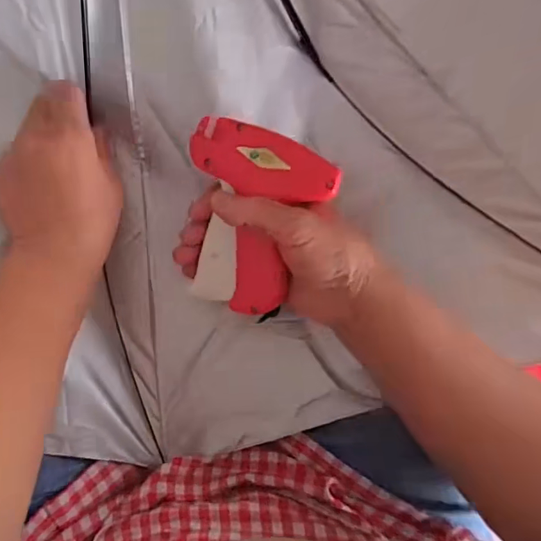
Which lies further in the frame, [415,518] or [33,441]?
[415,518]

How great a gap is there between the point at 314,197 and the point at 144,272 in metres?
0.147

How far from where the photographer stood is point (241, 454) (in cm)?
34.2

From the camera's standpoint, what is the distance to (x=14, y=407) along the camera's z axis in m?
0.242

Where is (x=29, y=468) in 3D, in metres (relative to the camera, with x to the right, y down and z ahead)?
(-0.147, 0.120, 0.245)

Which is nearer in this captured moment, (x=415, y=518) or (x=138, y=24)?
(x=138, y=24)

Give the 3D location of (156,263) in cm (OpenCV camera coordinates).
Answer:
(-9.5, -0.5, 35.6)

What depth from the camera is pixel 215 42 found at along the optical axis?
12.14 inches

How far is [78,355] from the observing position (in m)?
0.313

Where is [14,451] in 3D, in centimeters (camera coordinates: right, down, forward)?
(-15.2, 10.7, 23.8)

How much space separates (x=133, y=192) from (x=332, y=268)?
0.168 meters

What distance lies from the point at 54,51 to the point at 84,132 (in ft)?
0.237

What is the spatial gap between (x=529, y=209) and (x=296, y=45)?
0.185 metres

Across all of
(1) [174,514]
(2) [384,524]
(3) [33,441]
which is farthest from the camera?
(2) [384,524]

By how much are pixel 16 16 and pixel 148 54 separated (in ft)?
0.295

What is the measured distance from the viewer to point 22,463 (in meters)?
0.241

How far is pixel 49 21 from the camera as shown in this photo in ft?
0.947

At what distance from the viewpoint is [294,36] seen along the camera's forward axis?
32.6cm

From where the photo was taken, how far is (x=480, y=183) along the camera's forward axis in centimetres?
34.2

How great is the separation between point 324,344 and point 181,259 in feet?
0.391

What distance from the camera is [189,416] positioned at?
352mm

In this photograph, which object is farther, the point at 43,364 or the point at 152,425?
the point at 152,425

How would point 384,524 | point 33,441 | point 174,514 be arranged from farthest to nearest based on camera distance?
point 384,524 → point 174,514 → point 33,441
